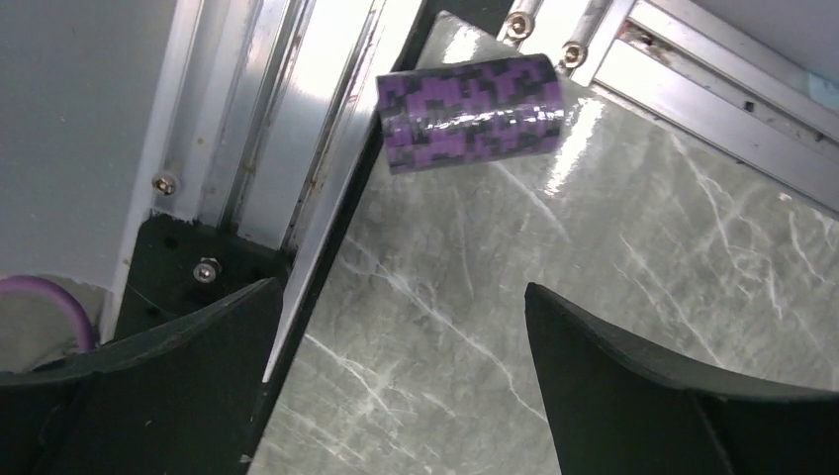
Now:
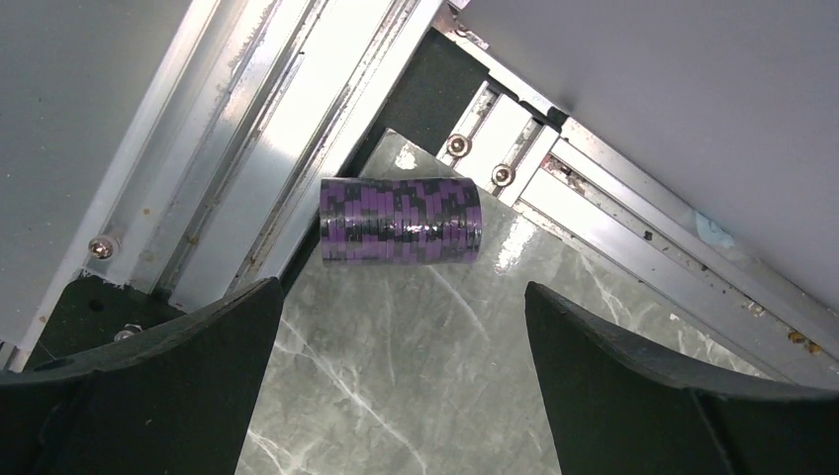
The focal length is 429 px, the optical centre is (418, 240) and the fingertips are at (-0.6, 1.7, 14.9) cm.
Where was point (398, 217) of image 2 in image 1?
[467, 105]
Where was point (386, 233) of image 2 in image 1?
[455, 125]
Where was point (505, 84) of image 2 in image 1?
out of view
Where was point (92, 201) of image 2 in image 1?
[146, 137]
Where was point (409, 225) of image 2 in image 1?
[479, 112]
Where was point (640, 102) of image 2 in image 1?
out of view
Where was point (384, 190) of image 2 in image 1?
[447, 77]
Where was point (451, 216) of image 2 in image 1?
[526, 96]
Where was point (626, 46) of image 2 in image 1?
out of view
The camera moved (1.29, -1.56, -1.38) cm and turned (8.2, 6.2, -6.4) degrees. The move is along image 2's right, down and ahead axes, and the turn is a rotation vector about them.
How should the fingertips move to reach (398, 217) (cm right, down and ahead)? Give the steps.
In image 1: (467, 105)
Lens distortion: small
Corrected for the turn = (467, 105) rotated by (-8.2, -6.2, 6.4) degrees = (430, 174)
Disparity in y = 174 - 217 = -43 px
Pixels from centre = 174 - 240 = -66 px
Depth = (focal length · move down - pixels from centre · move ahead) / disparity = (429 · (-1.56) - (-66) · (-1.38)) / (-43) = (-669.24 - 91.08) / (-43) = -760.32 / (-43) = 17.7 cm
Right of the camera = (x - centre x) · depth / focal length = (398 - 418) · 17.7 / 429 = -0.8 cm
Down from the camera = (y - centre y) · depth / focal length = (217 - 240) · 17.7 / 429 = -0.9 cm
Offset = (right, down, depth) - fingertips = (-0.8, -0.9, 17.7) - (-0.6, 1.7, 14.9) = (-0.2, -2.6, 2.8) cm
If I closed now, would that point be between the fingertips? no
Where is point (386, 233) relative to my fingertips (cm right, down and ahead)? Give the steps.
In image 1: (455, 125)
Lens distortion: small
Corrected for the turn = (455, 125) rotated by (-8.2, -6.2, 6.4) degrees = (417, 191)
Disparity in y = 191 - 233 = -42 px
Pixels from centre = 191 - 240 = -49 px
Depth = (focal length · move down - pixels from centre · move ahead) / disparity = (429 · (-1.56) - (-49) · (-1.38)) / (-42) = (-669.24 - 67.62) / (-42) = -736.86 / (-42) = 17.5 cm
Right of the camera = (x - centre x) · depth / focal length = (386 - 418) · 17.5 / 429 = -1.3 cm
Down from the camera = (y - centre y) · depth / focal length = (233 - 240) · 17.5 / 429 = -0.3 cm
Offset = (right, down, depth) - fingertips = (-1.3, -0.3, 17.5) - (-0.6, 1.7, 14.9) = (-0.7, -2.0, 2.6) cm
If I closed now, would that point be between the fingertips? no
